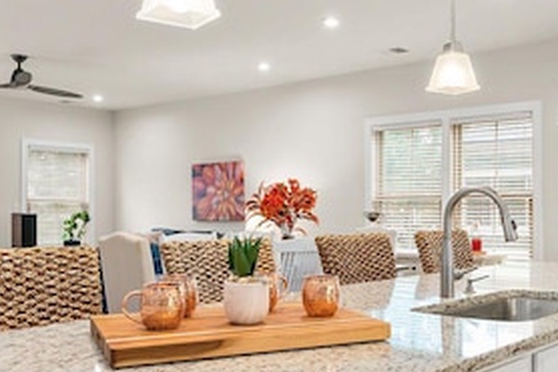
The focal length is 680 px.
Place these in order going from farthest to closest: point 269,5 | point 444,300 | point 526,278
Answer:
point 269,5, point 526,278, point 444,300

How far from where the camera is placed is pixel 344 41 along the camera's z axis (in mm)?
6093

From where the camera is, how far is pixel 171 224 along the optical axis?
9.51 metres

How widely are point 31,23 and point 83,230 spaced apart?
4394 mm

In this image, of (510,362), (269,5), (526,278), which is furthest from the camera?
(269,5)

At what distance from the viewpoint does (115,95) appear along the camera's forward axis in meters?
9.12

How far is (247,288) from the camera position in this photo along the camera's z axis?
1522mm

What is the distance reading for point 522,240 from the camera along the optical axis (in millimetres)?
5992

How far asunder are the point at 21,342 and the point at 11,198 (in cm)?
821

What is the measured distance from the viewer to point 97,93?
898 cm

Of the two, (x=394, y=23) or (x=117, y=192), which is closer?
(x=394, y=23)

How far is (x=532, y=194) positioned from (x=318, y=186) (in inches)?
103

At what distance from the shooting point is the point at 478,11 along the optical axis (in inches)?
199

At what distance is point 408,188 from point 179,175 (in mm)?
3634

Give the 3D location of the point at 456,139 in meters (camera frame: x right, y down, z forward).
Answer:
(1.74, -0.45, 6.48)

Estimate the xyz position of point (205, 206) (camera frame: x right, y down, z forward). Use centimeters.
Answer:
(-90, 27, 894)

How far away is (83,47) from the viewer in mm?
6618

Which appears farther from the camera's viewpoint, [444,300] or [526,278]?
[526,278]

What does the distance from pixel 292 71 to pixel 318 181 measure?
125 cm

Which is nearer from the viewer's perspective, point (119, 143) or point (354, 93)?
point (354, 93)

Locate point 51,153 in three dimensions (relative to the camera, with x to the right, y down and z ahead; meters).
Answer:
(-3.02, -0.41, 9.81)

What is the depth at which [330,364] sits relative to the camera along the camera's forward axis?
131 cm

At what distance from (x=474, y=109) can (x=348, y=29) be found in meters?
1.48
